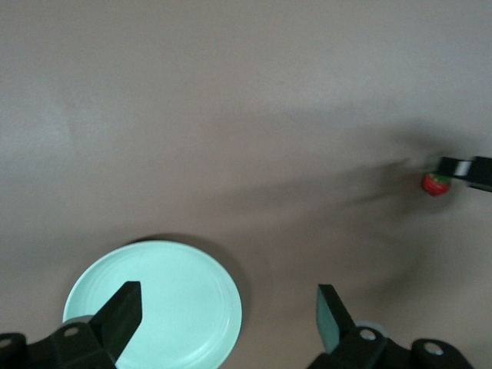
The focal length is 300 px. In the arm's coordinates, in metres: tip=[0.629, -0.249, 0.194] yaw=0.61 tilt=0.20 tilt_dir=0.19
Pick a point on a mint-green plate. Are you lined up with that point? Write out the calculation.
Mint-green plate: pixel (190, 326)
Spot straight below the gripper: (209, 213)
Offset right in the picture ≈ -0.031 m
Offset up in the picture ≈ -0.146 m
Picture right, in the arm's axes = (cos(yaw), sin(yaw)) = (cos(0.61), sin(0.61)) = (0.820, 0.573)
Picture up, in the arm's axes = (-sin(yaw), cos(yaw)) = (-0.573, 0.820)
Move = offset right · picture right + offset up · picture up = -0.031 · (0.820, 0.573) + (-0.146) · (-0.573, 0.820) = (0.058, -0.137) m
Goal = tip + move = (0.629, -0.249) + (0.058, -0.137) = (0.687, -0.386) m
Length of the move = √(0.058² + (-0.137)²) = 0.149 m
Lined up (within 0.02 m)? 0.149 ≥ 0.02, so no
